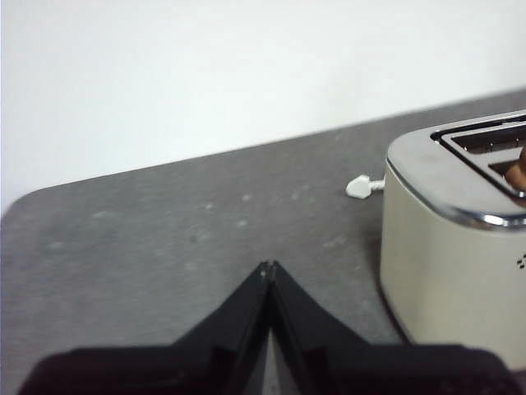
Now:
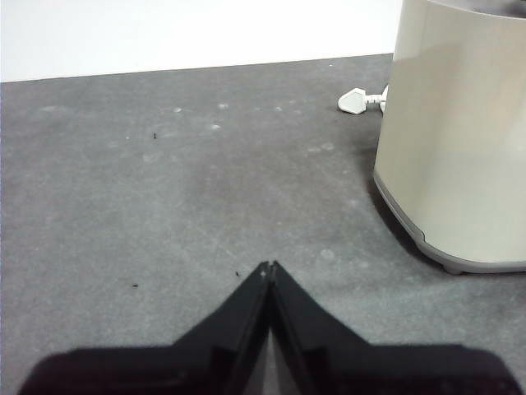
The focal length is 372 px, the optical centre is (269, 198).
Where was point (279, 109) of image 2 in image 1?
[295, 197]
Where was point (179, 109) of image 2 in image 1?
[210, 206]
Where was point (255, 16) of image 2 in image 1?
[266, 104]
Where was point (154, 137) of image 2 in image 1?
[193, 240]
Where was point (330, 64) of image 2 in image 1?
[338, 136]
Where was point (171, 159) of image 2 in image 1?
[209, 265]
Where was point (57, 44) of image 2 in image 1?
[99, 150]
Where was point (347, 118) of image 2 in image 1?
[355, 203]
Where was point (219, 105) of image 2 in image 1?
[243, 197]
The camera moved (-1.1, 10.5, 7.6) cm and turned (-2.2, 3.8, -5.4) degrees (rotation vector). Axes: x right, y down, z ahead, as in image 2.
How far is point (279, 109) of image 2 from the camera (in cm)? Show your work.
Same point in image 1: (295, 197)
Lens distortion: small
Corrected for the turn = (295, 197) rotated by (2.2, -3.8, 5.4) degrees = (271, 184)
Shift in y = 184 - 109 = 75 px
Pixels from centre = 184 - 198 = -14 px
Depth = (focal length × move down - pixels from centre × move ahead) / shift = (372 × 10.5 - (-14) × 7.6) / 75 = (3906 - (-106.4)) / 75 = 4012.4 / 75 = 53.5 cm
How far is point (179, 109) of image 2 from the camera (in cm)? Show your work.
Same point in image 1: (210, 206)
Lens distortion: small
Corrected for the turn = (210, 206) rotated by (2.2, -3.8, 5.4) degrees = (185, 185)
Shift in y = 185 - 109 = 76 px
Pixels from centre = 185 - 198 = -13 px
Depth = (focal length × move down - pixels from centre × move ahead) / shift = (372 × 10.5 - (-13) × 7.6) / 76 = (3906 - (-98.8)) / 76 = 4004.8 / 76 = 52.7 cm
